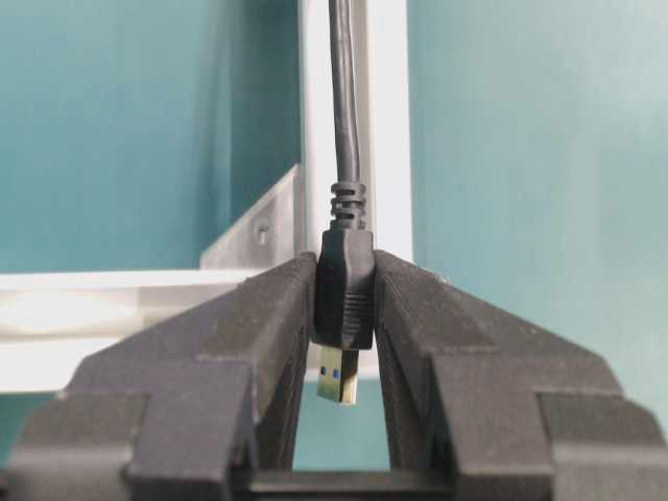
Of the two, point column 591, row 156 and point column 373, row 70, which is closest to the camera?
Point column 373, row 70 is closer.

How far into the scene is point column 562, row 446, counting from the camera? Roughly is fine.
Around 7 cm.

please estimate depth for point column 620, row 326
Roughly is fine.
The depth is 22 cm.

